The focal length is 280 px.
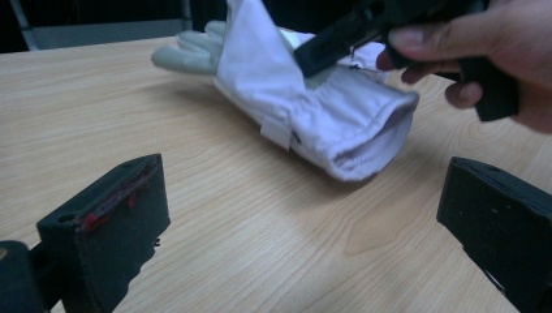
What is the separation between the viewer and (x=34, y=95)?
0.915 feet

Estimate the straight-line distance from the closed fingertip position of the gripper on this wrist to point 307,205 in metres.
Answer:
0.07

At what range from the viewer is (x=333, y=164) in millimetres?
171

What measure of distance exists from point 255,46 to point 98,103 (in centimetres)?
16.9

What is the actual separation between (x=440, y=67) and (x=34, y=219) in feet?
0.91

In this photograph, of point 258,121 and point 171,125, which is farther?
point 171,125

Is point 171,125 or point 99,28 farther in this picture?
point 99,28

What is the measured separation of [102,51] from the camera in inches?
16.09

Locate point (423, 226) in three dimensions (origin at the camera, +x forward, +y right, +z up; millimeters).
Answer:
(175, 92, -43)

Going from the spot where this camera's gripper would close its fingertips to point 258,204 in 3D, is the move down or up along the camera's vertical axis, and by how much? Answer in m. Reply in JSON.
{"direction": "down", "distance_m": 0.023}

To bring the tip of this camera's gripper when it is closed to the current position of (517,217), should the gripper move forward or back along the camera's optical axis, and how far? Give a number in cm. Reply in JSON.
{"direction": "back", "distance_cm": 5.0}

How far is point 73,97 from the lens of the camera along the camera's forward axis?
0.925 feet

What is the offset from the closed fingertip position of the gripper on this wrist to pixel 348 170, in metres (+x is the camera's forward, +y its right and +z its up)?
(0.064, 0.036, -0.001)

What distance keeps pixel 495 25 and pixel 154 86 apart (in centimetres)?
30.5

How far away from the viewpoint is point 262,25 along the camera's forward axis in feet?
0.74

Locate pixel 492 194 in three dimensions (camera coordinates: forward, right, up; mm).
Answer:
(70, 54, -9)

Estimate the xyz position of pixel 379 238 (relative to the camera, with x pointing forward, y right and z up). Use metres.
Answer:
(0.165, 0.061, -0.048)

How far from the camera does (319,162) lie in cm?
17.8

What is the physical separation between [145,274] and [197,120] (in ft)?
0.51

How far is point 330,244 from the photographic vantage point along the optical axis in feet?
0.52

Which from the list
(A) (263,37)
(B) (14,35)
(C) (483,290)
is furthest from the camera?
(B) (14,35)

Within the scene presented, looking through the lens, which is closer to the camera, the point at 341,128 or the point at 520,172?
the point at 341,128

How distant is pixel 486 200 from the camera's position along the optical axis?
2.81 inches

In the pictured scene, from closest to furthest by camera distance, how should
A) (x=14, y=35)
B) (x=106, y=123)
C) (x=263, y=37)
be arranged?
(x=263, y=37) → (x=106, y=123) → (x=14, y=35)

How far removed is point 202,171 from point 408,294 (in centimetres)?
14.6

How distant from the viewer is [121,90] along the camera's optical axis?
304mm

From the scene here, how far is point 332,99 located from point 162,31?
4.190 feet
